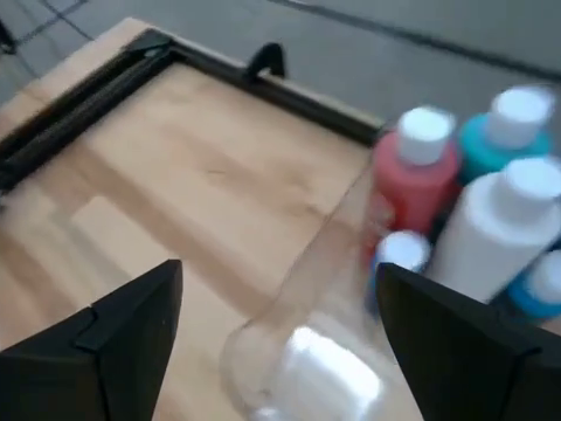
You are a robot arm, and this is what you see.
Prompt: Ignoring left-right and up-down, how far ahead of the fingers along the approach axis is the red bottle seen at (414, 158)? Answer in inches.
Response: Roughly 4.9 inches ahead of the tips.

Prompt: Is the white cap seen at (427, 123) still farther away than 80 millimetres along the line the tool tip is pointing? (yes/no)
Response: Yes.

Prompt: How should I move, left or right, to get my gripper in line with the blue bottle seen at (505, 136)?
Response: Right, that's it.

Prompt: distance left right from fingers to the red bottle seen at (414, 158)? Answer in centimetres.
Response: 9.0 centimetres to the right, more or less.

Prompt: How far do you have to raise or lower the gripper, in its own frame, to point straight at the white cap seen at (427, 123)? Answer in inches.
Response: Move the gripper 1.1 inches up.

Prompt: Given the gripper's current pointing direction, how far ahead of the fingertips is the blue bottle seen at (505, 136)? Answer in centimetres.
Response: 12.6 centimetres forward.

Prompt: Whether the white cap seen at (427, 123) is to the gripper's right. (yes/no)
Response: Yes.

